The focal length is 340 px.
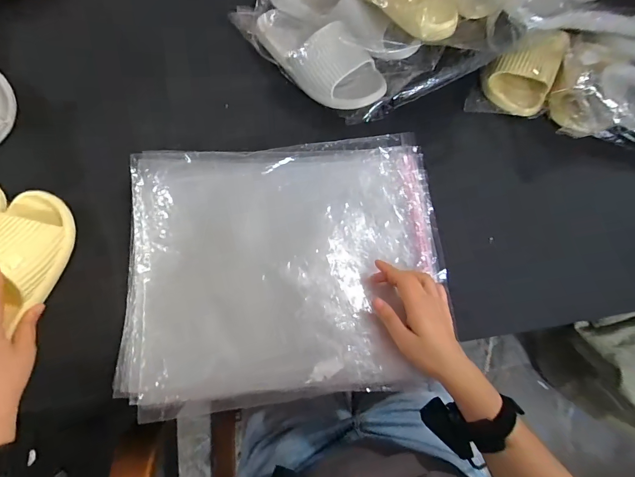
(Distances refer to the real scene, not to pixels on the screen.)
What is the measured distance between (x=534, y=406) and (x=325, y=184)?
1224 millimetres

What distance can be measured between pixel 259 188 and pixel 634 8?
0.602 metres

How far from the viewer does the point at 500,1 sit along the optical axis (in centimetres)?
42.2

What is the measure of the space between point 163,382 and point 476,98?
60.7 centimetres

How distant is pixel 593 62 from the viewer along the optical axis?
1.622ft

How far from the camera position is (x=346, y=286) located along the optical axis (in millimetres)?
444

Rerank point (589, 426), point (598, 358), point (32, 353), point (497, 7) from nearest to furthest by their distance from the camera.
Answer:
point (32, 353), point (497, 7), point (598, 358), point (589, 426)

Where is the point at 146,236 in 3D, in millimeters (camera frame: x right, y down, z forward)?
(-221, -3, 442)

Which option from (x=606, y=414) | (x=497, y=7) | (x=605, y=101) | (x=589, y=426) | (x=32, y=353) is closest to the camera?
(x=32, y=353)

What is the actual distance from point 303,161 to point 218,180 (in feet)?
0.384

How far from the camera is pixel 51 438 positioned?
70.7cm

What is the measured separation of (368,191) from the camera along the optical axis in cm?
47.8

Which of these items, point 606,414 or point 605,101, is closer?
point 605,101

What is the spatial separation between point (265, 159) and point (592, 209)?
2.093 feet

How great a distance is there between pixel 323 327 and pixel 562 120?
1.561 ft

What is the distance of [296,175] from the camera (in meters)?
0.466

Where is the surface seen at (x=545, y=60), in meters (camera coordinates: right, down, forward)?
(0.350, -0.272, 0.525)

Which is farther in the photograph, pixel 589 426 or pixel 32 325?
pixel 589 426

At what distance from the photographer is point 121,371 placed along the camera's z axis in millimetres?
398

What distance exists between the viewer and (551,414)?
1.163 meters

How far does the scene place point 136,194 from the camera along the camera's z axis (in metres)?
0.445

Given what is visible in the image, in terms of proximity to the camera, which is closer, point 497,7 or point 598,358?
point 497,7

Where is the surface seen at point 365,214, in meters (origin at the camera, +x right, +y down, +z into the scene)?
(0.066, -0.033, 0.473)
